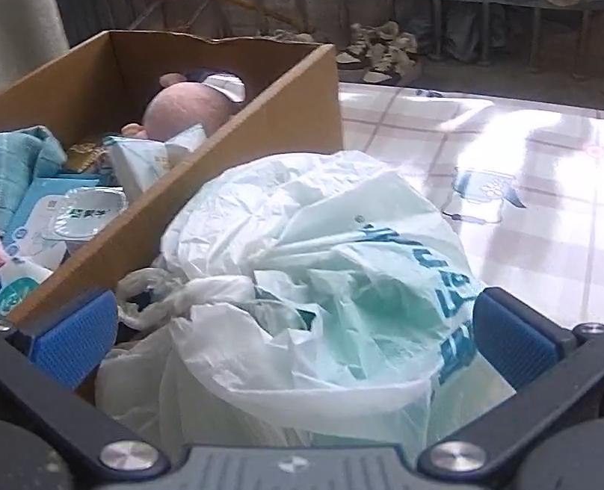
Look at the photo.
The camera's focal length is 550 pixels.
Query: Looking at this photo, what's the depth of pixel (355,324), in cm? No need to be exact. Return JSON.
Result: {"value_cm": 22}
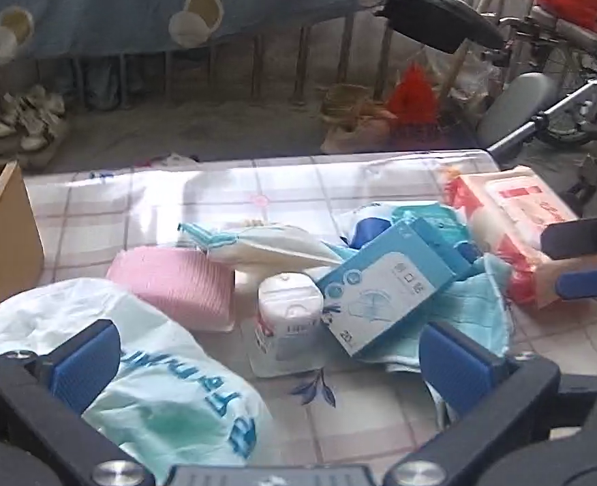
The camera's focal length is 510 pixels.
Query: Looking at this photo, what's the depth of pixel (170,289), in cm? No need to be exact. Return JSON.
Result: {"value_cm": 37}
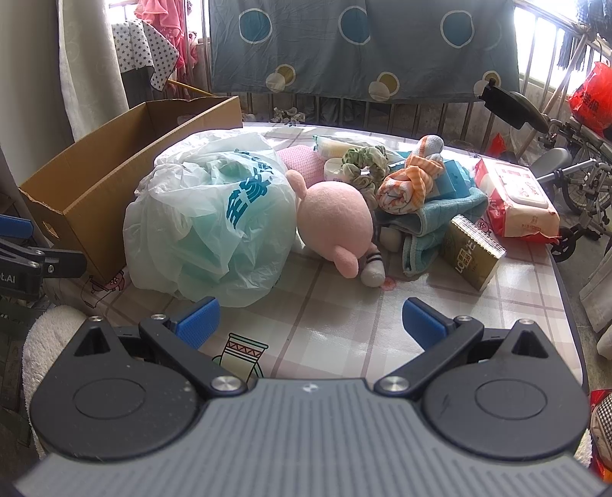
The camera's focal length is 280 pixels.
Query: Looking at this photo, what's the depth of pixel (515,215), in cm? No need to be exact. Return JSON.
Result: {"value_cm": 34}
